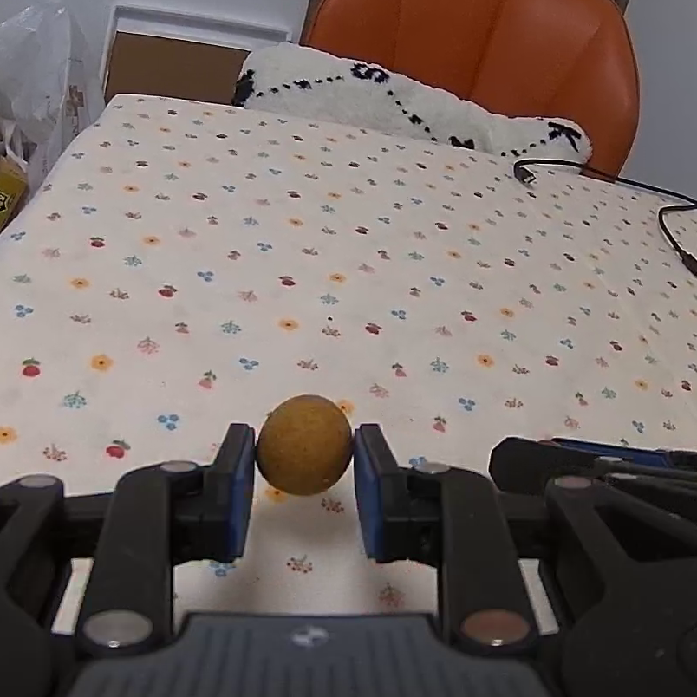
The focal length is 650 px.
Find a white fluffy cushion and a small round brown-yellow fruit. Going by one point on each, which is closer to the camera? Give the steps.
White fluffy cushion: pixel (400, 98), depth ≈ 81.3 cm
Small round brown-yellow fruit: pixel (305, 443), depth ≈ 15.2 cm
Compare the depths: 15.2 < 81.3
Closer: small round brown-yellow fruit
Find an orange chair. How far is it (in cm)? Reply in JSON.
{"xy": [486, 38], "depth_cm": 88.5}
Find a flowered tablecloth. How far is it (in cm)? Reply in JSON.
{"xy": [315, 272], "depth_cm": 30.9}
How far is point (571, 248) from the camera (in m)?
0.406
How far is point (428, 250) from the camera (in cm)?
35.3
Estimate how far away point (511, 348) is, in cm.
29.4
